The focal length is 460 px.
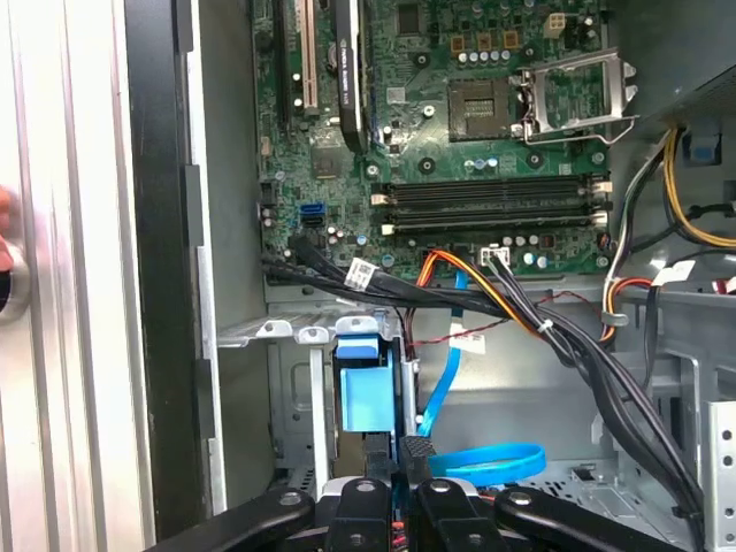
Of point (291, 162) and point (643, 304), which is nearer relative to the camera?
point (643, 304)

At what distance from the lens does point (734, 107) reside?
265 mm

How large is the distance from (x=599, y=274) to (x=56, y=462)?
0.445 m

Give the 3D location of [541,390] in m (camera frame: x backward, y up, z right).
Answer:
(-0.338, -0.081, 0.131)

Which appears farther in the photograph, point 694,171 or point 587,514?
point 694,171

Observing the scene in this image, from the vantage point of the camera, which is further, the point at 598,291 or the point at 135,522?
the point at 135,522

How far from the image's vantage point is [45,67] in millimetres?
358

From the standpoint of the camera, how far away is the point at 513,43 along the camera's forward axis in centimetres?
31.2

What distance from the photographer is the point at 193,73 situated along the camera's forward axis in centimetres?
17.7

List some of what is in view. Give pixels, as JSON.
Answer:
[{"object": "blue flat cable", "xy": [484, 462]}]

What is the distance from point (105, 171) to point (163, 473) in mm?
274

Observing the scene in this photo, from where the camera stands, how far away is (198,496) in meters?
0.176

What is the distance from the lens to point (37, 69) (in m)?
0.359

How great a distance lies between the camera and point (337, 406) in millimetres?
190

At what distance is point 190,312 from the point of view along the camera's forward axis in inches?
6.92

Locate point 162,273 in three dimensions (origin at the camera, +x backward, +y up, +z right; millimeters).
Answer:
(-174, 3, -77)

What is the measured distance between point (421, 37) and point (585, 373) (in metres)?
0.248

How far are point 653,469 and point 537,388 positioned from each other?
4.99 inches
